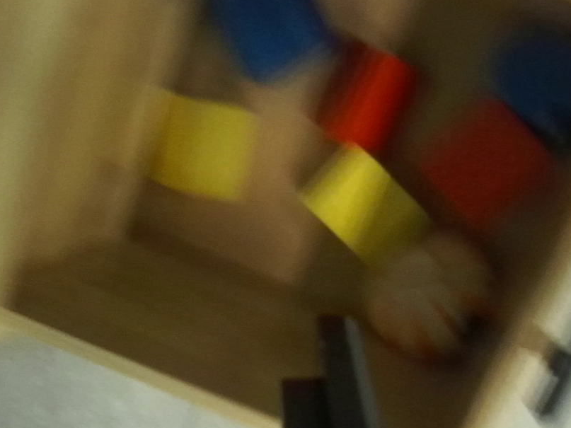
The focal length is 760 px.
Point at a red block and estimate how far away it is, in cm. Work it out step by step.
Pixel: (488, 164)
Edge pixels: (447, 201), (530, 130)
Size in the image = √((530 - 447)² + (201 - 130)²) = 109 px
True size ≈ 4.3 cm
Depth = focal length × true size / size in the image = 760 × 4.3 / 109 = 30.0 cm
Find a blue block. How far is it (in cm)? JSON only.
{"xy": [262, 5], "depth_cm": 32.4}
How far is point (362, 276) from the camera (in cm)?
36.3
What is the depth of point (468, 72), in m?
0.329
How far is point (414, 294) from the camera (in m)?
0.320
